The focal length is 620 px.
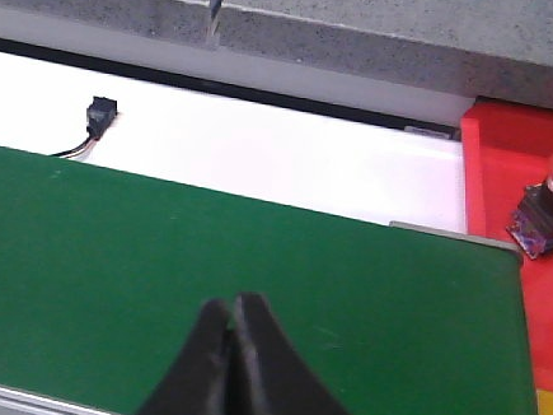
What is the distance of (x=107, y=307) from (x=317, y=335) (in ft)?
0.359

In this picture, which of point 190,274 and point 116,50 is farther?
point 116,50

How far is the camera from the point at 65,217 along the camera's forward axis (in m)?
0.357

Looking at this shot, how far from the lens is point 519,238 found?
0.472m

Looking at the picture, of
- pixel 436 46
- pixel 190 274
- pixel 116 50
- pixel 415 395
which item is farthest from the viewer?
pixel 116 50

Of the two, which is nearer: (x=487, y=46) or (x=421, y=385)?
(x=421, y=385)

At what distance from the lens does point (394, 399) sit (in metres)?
0.313

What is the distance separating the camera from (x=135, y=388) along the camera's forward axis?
0.298m

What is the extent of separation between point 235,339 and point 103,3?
0.460 metres

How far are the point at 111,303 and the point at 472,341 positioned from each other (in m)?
0.189

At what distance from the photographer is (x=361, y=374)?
1.048 feet

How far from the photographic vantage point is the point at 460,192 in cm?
50.9

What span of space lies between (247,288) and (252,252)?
24mm

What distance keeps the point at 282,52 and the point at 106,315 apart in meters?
0.272

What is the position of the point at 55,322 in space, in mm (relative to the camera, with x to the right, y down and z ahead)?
(-112, 58, 313)

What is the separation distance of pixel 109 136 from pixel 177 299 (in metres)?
0.219

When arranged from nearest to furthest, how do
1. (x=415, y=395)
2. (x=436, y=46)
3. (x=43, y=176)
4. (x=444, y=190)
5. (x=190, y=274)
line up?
(x=415, y=395)
(x=190, y=274)
(x=43, y=176)
(x=436, y=46)
(x=444, y=190)

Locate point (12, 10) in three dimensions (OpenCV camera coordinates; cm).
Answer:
(-23.0, -17.1, 52.5)

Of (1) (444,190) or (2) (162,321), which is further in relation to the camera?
(1) (444,190)

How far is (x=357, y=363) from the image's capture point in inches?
12.72

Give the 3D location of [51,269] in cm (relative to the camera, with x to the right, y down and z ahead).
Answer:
(-12.2, 3.3, 33.3)

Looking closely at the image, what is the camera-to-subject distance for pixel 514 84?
1.605 feet

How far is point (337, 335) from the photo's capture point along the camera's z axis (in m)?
0.332
